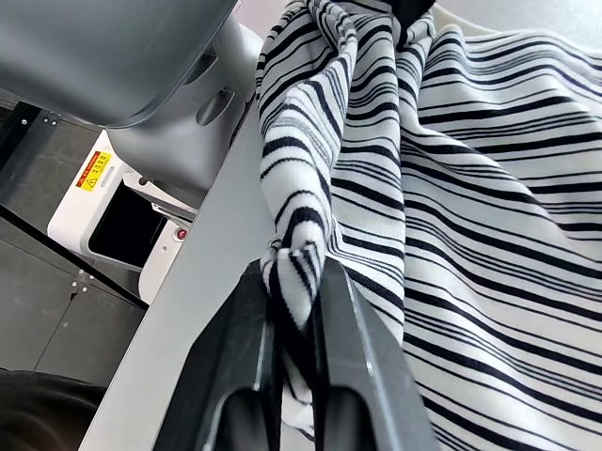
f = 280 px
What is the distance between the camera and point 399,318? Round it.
10 cm

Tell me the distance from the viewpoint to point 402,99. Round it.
12 cm

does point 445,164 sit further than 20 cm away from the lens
No

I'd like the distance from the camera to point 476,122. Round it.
13 cm

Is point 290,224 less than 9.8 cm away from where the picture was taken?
Yes

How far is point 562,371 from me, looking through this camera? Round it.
10 cm

